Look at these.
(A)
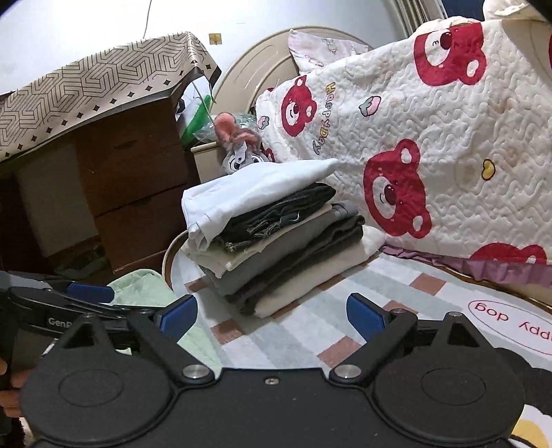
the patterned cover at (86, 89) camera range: 0.477 metres
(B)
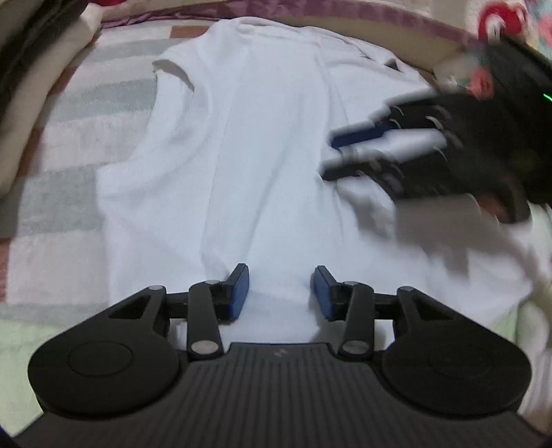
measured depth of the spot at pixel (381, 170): 0.177 metres
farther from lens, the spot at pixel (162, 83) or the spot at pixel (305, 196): The spot at pixel (162, 83)
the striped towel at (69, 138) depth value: 0.182 metres
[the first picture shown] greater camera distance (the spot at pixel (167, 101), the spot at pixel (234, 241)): The spot at pixel (167, 101)
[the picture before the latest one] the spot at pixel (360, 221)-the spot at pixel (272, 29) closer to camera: The spot at pixel (360, 221)
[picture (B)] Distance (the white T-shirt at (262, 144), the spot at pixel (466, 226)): 0.253 metres
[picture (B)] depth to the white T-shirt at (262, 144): 0.227 metres
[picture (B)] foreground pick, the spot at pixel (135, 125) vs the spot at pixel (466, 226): The spot at pixel (135, 125)
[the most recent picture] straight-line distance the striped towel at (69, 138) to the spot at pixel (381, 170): 0.284 metres
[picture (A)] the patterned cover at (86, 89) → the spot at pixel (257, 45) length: 1.065 metres
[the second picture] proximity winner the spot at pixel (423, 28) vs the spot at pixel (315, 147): The spot at pixel (315, 147)
